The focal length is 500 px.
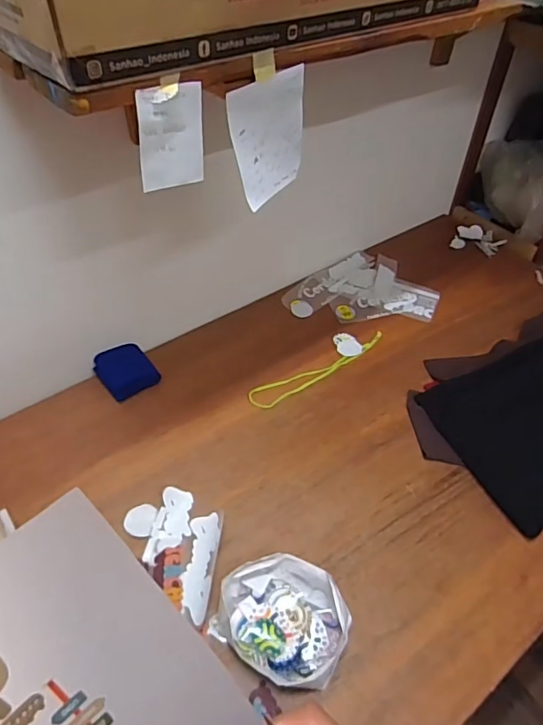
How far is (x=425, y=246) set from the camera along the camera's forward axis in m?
1.545

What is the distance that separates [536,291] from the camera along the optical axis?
138.0cm

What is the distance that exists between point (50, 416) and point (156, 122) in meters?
0.717

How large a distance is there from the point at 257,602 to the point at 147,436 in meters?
0.399

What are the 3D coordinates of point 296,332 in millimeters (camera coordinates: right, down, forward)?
(60, -72, 1231)

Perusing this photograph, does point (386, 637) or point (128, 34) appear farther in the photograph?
point (386, 637)

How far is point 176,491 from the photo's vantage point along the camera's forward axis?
90.2 cm

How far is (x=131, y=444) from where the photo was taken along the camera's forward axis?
0.998m

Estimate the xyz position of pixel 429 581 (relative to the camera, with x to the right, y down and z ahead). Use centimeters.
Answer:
(26.3, 36.6, 82.9)

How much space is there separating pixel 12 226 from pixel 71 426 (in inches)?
15.90

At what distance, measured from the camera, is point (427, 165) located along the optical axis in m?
1.501

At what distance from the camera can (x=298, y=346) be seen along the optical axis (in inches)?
47.09

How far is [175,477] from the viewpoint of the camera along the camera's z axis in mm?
944

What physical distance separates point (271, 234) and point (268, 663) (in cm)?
91.1

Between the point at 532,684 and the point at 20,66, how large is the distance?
6.006 ft

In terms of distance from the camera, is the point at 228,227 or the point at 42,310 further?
the point at 228,227

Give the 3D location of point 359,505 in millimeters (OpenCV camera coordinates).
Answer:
(162, 264, 911)

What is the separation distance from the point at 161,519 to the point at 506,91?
4.784 ft

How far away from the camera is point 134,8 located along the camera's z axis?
18.20 inches

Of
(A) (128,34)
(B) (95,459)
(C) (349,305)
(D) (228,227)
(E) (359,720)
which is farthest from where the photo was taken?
(C) (349,305)

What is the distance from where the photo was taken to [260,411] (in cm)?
105.6

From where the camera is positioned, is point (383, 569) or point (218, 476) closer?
point (383, 569)

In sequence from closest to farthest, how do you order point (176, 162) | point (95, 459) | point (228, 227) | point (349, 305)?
point (176, 162)
point (95, 459)
point (228, 227)
point (349, 305)
